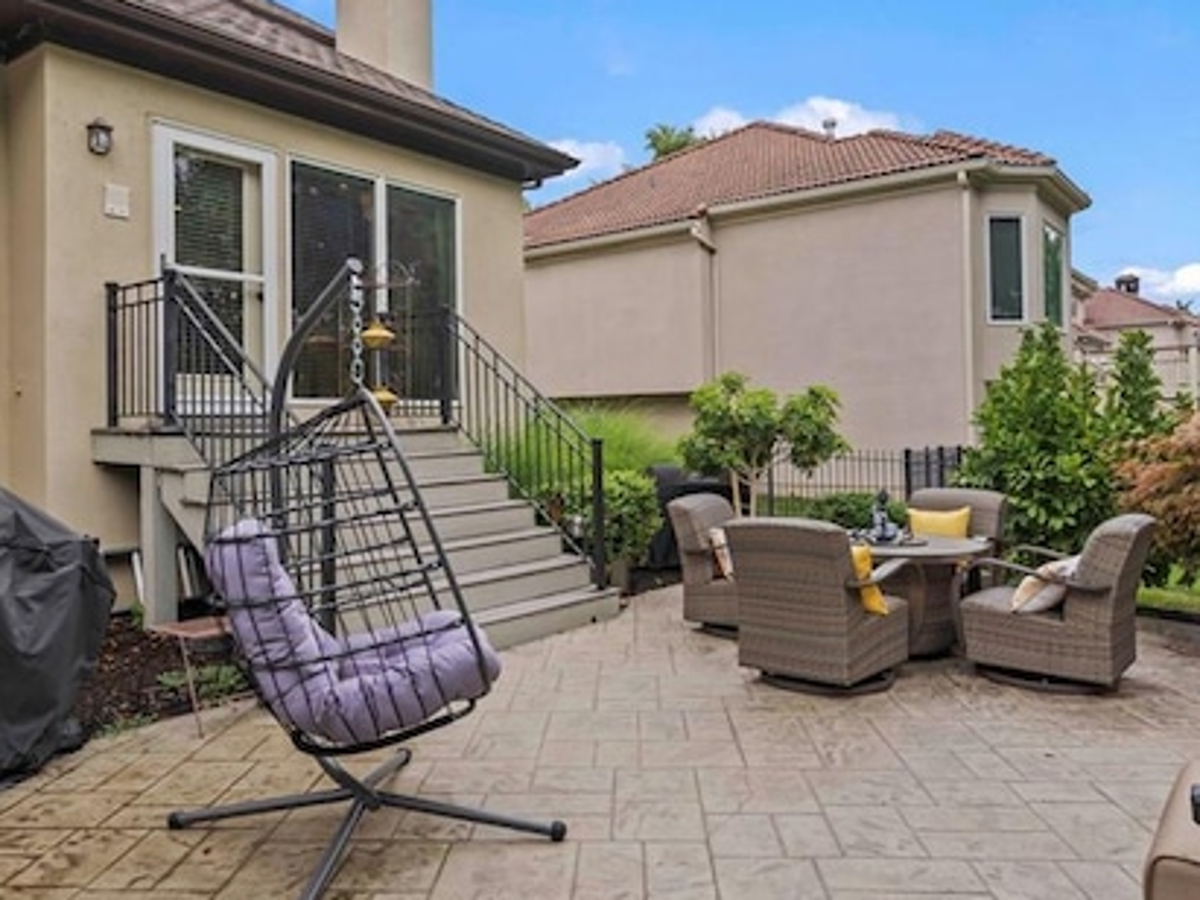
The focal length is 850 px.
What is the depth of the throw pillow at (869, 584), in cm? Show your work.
Opposite edges: (857, 543), (877, 615)
Real size ~ 41.2 cm
Size in the image = sqrt((877 - 857)**2 + (615 - 543)**2) = 75 px
Distance = focal length * real size / size in the image = 850 * 41.2 / 75 = 466.9 cm
